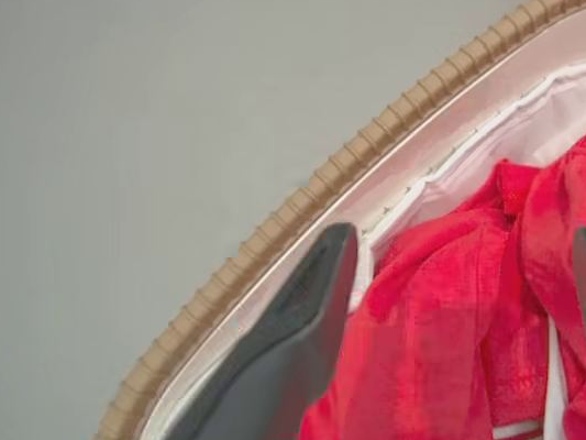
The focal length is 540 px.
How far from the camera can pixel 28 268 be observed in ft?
1.207

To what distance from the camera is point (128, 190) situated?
36.1 cm

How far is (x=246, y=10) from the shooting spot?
1.202 feet

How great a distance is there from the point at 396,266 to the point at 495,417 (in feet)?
0.213

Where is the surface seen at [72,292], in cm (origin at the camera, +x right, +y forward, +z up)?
(-12.4, 35.8, -4.2)

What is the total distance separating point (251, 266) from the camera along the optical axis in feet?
0.578

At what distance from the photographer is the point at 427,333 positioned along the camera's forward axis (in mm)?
178

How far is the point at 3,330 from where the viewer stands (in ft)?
1.194

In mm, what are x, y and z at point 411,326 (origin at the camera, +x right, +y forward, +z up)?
(40, 182, -37)

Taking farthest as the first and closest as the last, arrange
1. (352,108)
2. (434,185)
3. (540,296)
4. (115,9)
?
(115,9) > (352,108) > (434,185) > (540,296)

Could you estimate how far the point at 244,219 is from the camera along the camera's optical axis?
13.30 inches

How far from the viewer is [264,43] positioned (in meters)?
0.358

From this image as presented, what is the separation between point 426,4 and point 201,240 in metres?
0.202

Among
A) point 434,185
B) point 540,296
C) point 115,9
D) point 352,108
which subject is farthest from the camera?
point 115,9

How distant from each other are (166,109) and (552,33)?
0.829 ft

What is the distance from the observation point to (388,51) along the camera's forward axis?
33.6cm

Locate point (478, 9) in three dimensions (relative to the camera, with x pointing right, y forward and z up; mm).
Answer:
(116, 325, 136)

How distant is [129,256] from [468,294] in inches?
9.13

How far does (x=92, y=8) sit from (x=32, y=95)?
0.068 meters

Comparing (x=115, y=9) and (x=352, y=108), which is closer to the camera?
(x=352, y=108)

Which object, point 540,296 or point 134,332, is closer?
point 540,296

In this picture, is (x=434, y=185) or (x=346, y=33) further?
(x=346, y=33)

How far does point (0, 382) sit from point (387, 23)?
312mm
